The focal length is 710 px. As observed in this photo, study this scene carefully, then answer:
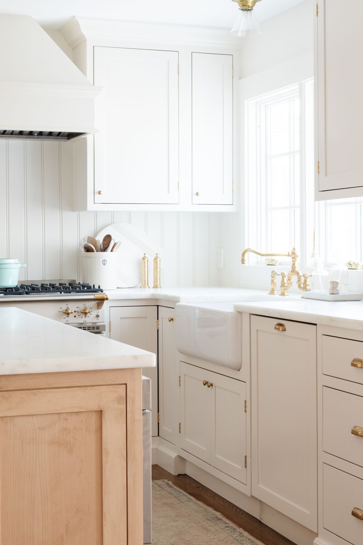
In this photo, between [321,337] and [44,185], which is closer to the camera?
[321,337]

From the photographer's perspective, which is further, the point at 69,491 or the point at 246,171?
the point at 246,171

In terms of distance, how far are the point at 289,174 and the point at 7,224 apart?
5.69 ft

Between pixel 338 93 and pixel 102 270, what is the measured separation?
1.89m

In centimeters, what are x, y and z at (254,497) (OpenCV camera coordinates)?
(32, 99, 319)

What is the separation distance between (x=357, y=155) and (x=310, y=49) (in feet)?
3.77

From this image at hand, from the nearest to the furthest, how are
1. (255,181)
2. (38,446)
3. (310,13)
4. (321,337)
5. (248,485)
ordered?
(38,446) < (321,337) < (248,485) < (310,13) < (255,181)

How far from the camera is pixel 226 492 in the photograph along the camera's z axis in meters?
3.46

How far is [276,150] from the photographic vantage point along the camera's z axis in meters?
4.25

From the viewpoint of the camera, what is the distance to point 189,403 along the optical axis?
147 inches

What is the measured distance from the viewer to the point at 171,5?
385 centimetres

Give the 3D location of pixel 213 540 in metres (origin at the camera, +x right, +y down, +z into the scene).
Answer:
(0.13, 1.09, 2.94)

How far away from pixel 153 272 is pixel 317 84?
1.87 m

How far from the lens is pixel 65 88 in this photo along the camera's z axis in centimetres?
389

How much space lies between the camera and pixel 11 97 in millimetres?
3799

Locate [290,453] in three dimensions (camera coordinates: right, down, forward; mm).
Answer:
(430, 713, 2832)

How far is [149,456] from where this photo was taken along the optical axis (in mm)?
1888

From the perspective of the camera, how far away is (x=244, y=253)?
4021mm

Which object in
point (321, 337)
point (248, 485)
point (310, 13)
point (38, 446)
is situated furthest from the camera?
point (310, 13)

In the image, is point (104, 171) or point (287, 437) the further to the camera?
point (104, 171)

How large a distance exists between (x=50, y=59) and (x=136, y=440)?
277cm

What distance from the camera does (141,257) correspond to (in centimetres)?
461

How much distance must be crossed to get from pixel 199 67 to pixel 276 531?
2.72 meters
